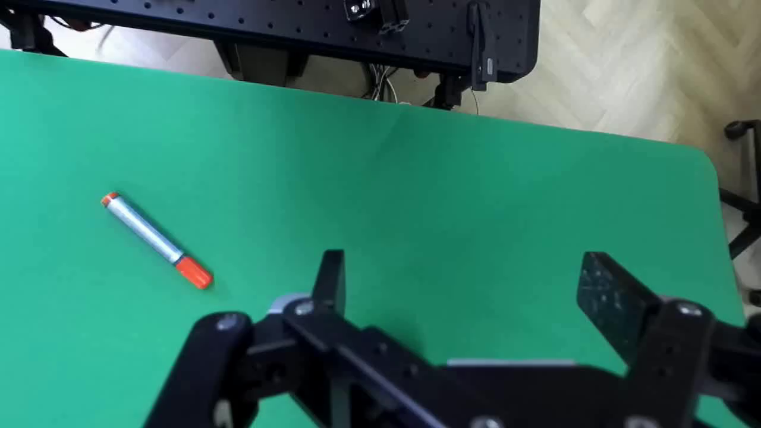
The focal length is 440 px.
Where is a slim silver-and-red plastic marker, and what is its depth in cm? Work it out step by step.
Position in the image: (153, 236)
Opposite edges: (105, 195), (209, 285)
Size in the image = √((209 − 105)² + (285 − 195)²) = 138 px
Actual size ≈ 13.2 cm
Distance = focal length × actual size ÷ size in the image = 440 × 13.2 ÷ 138 = 42.1 cm
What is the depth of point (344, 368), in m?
0.091
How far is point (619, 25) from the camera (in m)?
1.642
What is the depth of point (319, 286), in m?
0.131
